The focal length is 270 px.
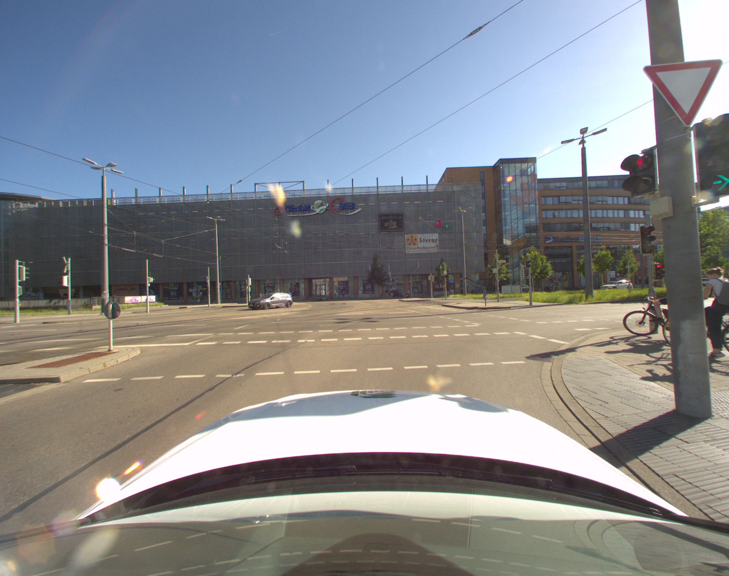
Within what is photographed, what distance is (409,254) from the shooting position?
5751cm

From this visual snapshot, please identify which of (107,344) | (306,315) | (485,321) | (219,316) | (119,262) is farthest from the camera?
(119,262)

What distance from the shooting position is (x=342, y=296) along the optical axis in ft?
181

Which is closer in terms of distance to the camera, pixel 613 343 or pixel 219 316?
pixel 613 343

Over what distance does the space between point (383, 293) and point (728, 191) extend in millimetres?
55454

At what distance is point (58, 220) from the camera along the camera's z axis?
61.1m

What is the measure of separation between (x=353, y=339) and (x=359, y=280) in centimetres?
5052

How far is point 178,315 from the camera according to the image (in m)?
19.1

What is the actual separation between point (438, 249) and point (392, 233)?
1026 cm

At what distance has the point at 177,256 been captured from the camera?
59.2 m

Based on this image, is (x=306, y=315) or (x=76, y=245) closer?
(x=306, y=315)

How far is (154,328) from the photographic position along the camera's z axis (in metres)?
11.8

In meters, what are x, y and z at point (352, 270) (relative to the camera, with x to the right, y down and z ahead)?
(-3.60, -3.32, 57.95)

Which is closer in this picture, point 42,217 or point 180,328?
point 180,328

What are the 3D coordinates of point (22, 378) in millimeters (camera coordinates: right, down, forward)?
(-5829, 1528, 4577)

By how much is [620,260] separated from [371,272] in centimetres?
5162

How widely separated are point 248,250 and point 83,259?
3642cm

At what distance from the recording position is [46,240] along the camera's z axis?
59.8 m

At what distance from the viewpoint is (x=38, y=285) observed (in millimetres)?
62686

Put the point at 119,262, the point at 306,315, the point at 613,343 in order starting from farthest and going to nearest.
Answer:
1. the point at 119,262
2. the point at 306,315
3. the point at 613,343

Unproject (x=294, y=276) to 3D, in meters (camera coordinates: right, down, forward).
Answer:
(-16.01, -2.02, 58.32)

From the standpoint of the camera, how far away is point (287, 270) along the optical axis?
5824 cm

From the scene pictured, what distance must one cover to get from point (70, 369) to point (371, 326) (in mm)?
7808
